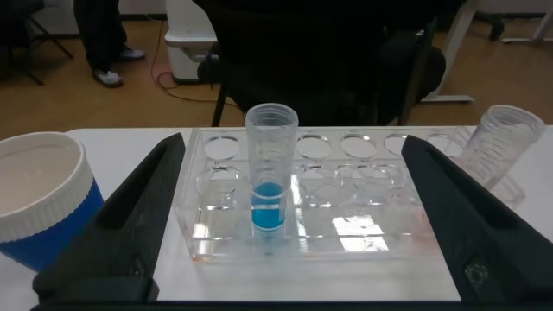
<question>Determine the additional camera distance of the surface at (59,33) over the surface at (416,15). Give it in feet.</question>
<answer>6.0 feet.</answer>
<question>Please compute the straight-line distance between the surface at (529,179) and the surface at (66,76). Give it in feet.</question>
<answer>7.8 feet.</answer>
<question>Let me check the distance from the surface at (59,33) to the surface at (416,15). Give it in feet.</question>
<answer>9.5 feet.</answer>
<question>I need the actual distance from the surface at (80,187) to the surface at (117,73), not the on-screen one. Give it in feet.</question>
<answer>6.9 feet.</answer>
<question>Find the depth of the surface at (66,76). Give it in feet.</question>
<answer>6.2 feet.</answer>
